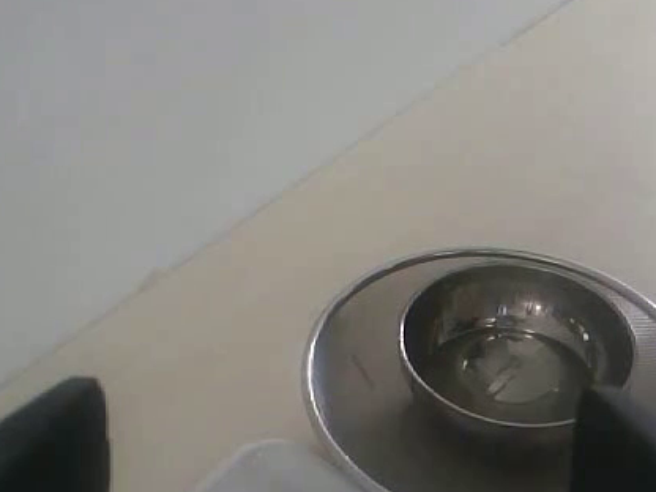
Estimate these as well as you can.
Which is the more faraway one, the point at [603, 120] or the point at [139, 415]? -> point at [603, 120]
